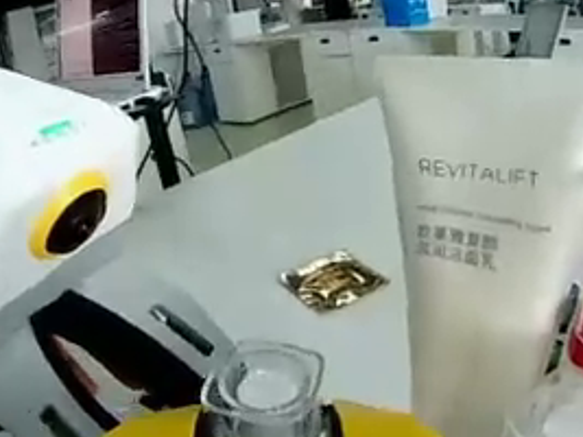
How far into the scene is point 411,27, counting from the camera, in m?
2.50m

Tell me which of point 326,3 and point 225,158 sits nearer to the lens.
point 225,158

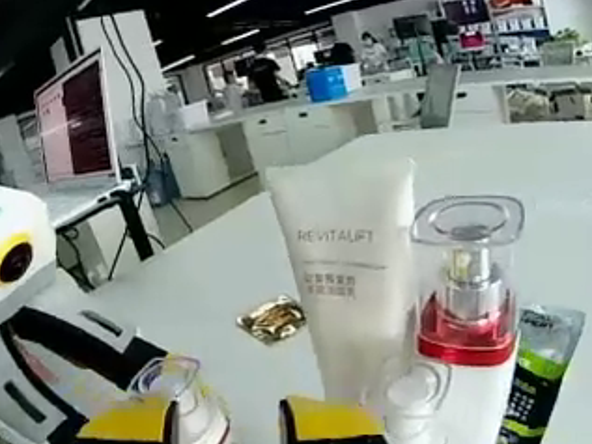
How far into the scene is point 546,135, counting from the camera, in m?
0.77m

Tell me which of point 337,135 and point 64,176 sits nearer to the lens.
point 64,176

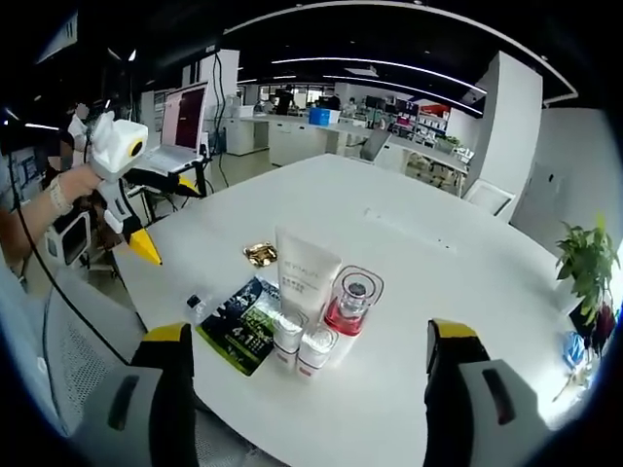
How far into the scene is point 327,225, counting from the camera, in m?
0.52m

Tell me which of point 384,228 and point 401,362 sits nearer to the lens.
point 401,362

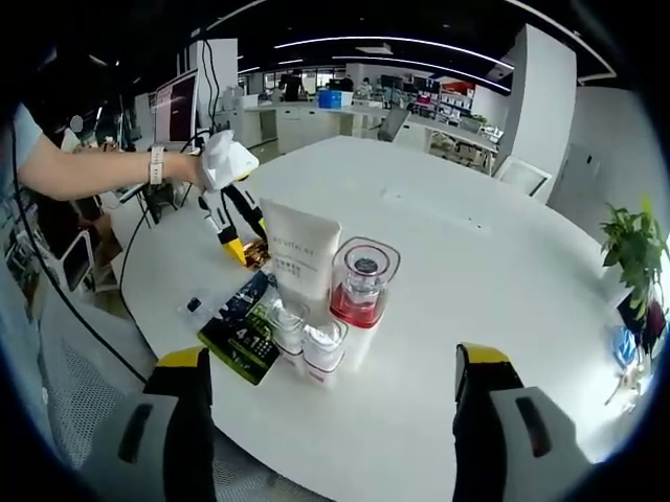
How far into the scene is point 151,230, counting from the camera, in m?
0.42m

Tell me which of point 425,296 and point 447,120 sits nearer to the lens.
point 425,296

